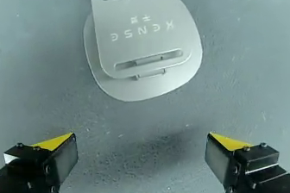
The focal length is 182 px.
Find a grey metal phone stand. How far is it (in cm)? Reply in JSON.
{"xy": [137, 39], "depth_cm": 11.3}
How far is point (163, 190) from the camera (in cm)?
12.2
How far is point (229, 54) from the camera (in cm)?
13.3
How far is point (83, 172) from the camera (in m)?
0.124
